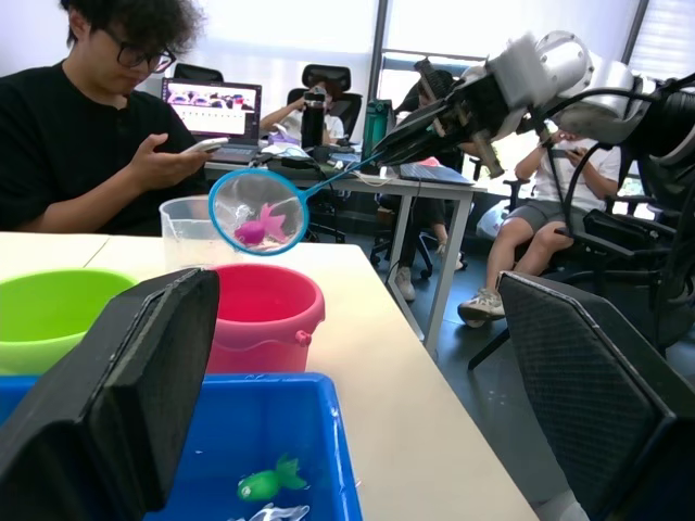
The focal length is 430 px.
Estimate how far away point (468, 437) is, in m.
0.347
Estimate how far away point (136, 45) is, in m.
0.806
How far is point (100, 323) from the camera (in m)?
0.065
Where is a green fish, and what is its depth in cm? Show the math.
Location: (262, 485)
Edges: (238, 490), (298, 470)
Apparent size = sqrt((298 - 238)^2 + (490 - 470)^2) = 63 px
True size: about 3.6 cm
Depth = focal length * true size / apparent size = 430 * 3.6 / 63 = 24.6 cm
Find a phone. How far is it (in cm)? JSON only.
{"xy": [209, 145], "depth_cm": 85.4}
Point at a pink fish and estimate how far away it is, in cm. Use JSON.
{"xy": [247, 232], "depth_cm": 36.8}
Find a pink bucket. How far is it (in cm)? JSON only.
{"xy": [272, 312], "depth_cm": 36.8}
